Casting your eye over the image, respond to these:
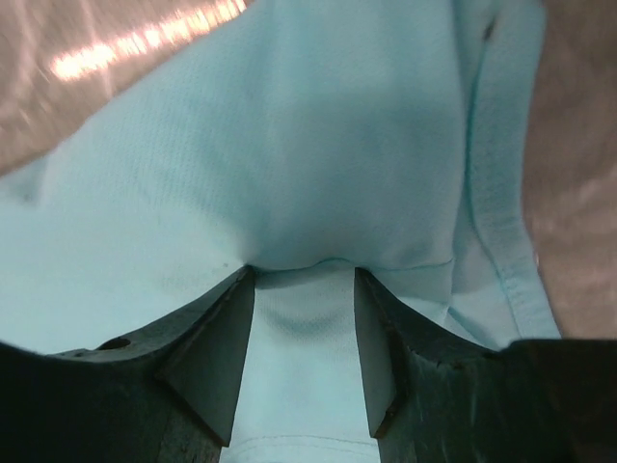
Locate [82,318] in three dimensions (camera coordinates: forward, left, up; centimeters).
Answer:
(18.4, 11.5, -4.4)

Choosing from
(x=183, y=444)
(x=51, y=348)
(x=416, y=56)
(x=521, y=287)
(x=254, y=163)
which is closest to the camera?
(x=183, y=444)

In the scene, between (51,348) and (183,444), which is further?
(51,348)

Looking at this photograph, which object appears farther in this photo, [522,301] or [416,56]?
[522,301]

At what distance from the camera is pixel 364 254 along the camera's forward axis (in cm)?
13.9

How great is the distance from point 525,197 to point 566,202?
1.4 centimetres

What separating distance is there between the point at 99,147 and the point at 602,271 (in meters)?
0.191

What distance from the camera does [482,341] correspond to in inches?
6.13

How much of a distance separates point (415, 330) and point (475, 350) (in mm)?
17

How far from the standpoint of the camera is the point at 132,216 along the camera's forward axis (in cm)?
14.7

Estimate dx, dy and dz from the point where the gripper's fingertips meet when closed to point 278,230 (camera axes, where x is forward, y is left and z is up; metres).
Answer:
(-0.013, 0.008, 0.018)

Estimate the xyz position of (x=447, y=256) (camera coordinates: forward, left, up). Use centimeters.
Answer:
(13.7, -4.8, -1.0)

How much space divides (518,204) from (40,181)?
0.579ft

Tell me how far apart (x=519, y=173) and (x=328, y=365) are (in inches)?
4.48

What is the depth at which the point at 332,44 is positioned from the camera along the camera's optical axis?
107 mm

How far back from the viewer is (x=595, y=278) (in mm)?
146

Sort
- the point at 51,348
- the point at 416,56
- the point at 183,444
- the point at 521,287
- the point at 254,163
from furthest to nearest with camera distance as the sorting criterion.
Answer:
the point at 51,348
the point at 521,287
the point at 254,163
the point at 416,56
the point at 183,444

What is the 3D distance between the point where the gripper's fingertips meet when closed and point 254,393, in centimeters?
7.8

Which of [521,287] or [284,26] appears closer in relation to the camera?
[284,26]

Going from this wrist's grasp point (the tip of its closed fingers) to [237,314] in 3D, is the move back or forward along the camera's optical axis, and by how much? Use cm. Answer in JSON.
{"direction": "back", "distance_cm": 2.9}

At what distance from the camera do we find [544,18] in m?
0.103

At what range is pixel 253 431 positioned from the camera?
0.200m

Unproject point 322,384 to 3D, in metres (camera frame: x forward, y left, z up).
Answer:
(0.182, -0.003, -0.074)

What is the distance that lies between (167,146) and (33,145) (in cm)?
5.1

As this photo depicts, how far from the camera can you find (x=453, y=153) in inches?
4.60

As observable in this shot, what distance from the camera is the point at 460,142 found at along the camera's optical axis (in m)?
0.115

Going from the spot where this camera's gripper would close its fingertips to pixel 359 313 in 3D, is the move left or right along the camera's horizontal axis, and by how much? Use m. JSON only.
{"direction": "right", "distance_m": 0.020}
